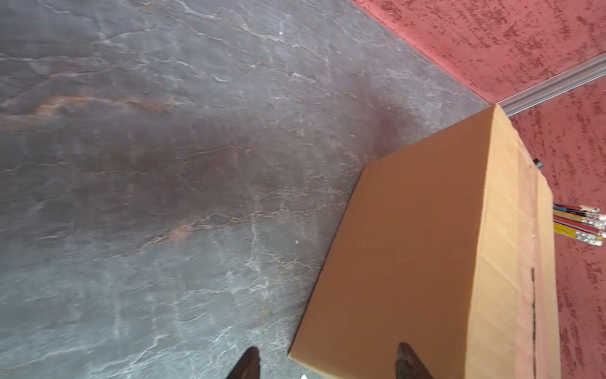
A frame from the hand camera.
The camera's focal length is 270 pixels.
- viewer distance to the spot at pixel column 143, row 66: 9.6 in
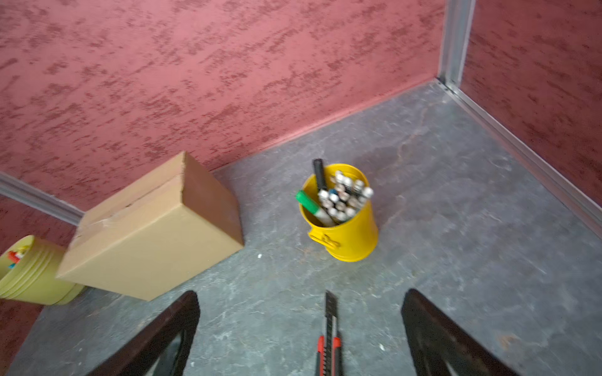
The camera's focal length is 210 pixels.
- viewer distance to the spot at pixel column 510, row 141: 15.3 in
